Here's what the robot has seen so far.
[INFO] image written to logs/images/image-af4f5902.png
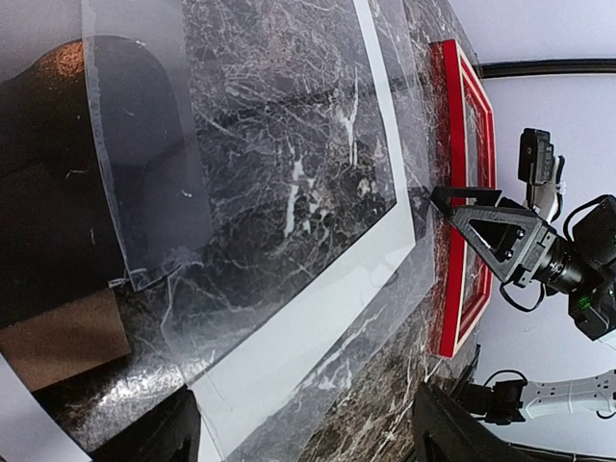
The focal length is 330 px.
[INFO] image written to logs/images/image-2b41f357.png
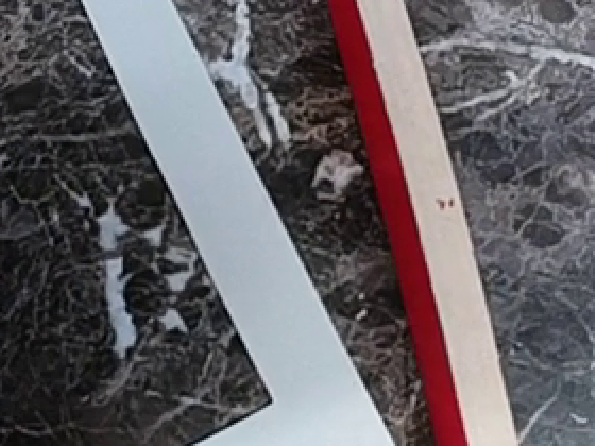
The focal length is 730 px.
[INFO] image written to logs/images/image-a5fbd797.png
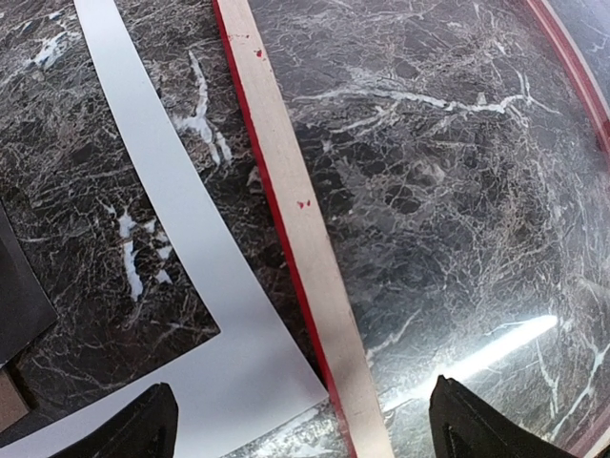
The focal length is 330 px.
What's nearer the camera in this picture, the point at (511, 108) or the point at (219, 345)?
the point at (219, 345)
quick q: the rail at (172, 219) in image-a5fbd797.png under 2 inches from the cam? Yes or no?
no
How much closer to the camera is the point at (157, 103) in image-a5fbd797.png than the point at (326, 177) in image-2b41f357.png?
2.6 inches
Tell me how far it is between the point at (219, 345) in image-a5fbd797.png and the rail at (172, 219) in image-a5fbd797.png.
~2.3 inches
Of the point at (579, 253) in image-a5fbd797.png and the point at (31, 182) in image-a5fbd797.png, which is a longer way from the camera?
the point at (579, 253) in image-a5fbd797.png
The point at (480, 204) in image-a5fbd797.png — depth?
~6.6 inches
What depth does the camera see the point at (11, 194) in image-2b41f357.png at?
~7.2 inches
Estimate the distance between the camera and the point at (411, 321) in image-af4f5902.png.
~11.9 inches
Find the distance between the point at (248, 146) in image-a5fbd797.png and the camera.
~5.8 inches
